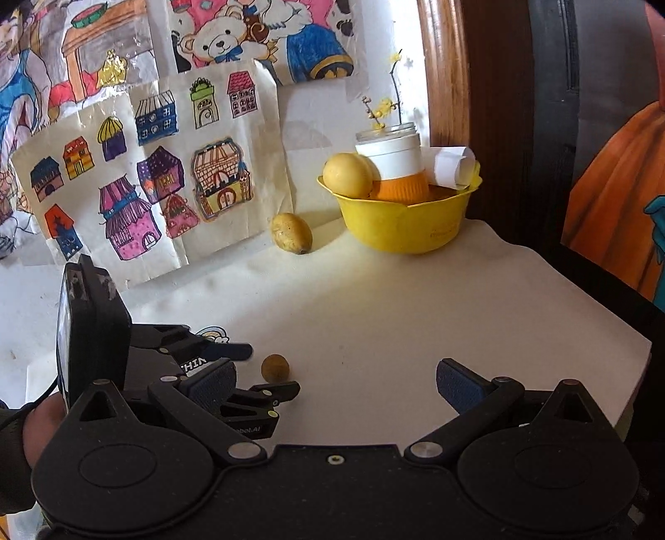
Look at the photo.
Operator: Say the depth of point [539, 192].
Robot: Somewhere near 51.8 centimetres.
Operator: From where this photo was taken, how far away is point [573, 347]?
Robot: Close to 25.2 centimetres.
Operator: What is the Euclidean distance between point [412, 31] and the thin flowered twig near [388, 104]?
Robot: It's about 14.2 centimetres.
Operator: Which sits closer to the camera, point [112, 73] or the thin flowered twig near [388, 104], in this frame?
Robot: Point [112, 73] is the nearer one.
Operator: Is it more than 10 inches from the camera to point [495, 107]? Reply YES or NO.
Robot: YES
